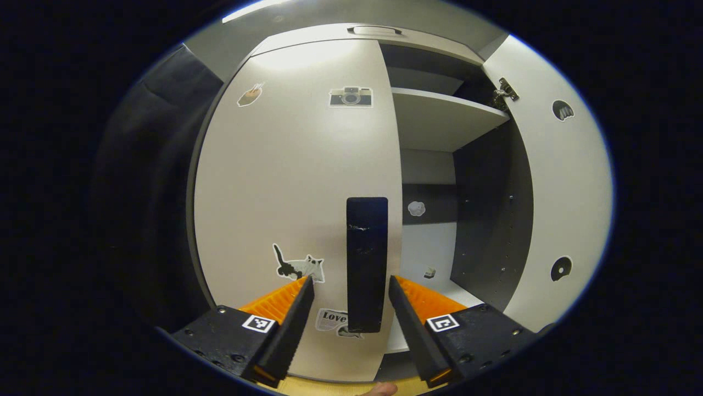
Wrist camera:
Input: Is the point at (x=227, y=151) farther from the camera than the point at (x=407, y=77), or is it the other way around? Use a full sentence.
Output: Comparing how far the point at (x=227, y=151) and the point at (x=407, y=77) are from the camera, the farther is the point at (x=407, y=77).
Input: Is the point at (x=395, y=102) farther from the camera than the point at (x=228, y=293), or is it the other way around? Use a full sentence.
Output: Comparing how far the point at (x=395, y=102) and the point at (x=228, y=293) are from the camera, the farther is the point at (x=395, y=102).
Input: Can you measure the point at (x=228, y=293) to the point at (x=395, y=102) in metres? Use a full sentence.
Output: Going straight from the point at (x=228, y=293) to the point at (x=395, y=102) covers 0.377 m.
